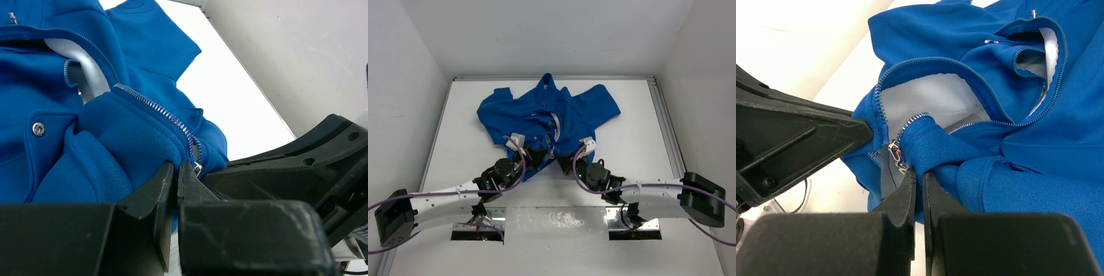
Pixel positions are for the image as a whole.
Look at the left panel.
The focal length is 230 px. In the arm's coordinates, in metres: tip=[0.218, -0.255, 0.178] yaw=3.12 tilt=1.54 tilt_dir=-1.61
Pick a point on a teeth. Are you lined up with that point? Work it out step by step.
Teeth: at (158, 110)
Spot straight below the gripper: (176, 165)
Offset right in the image ≈ -0.022 m
Offset up in the image ≈ 0.031 m
Image right, in the arm's axes = (cos(yaw), sin(yaw)) = (cos(3.12), sin(3.12)) = (-1.000, 0.022)
Image up, in the arm's axes = (-sin(yaw), cos(yaw)) = (-0.022, -1.000)
Move = offset right × image right + offset up × image up = -0.022 × (-1.000, 0.022) + 0.031 × (-0.022, -1.000) = (0.021, -0.031) m
Target = tip + move = (0.218, -0.255) + (0.021, -0.031) = (0.239, -0.286) m
Distance to move = √(0.021² + (-0.031)²) = 0.037 m
Lined up (within 0.02 m)? 0.037 ≥ 0.02, so no
